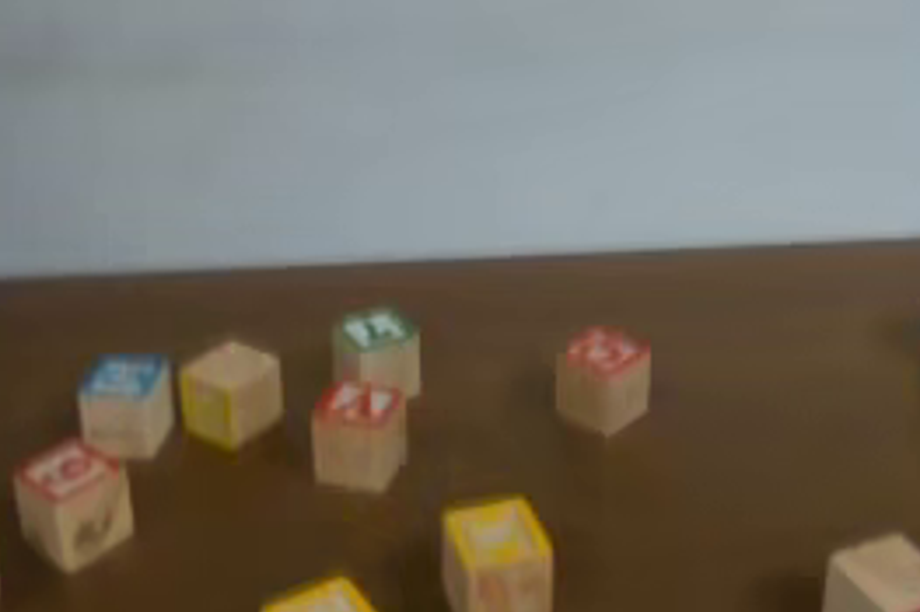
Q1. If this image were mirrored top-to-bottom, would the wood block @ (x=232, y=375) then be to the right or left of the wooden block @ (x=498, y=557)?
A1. left

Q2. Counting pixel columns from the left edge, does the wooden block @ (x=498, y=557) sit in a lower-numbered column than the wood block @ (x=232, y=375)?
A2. no

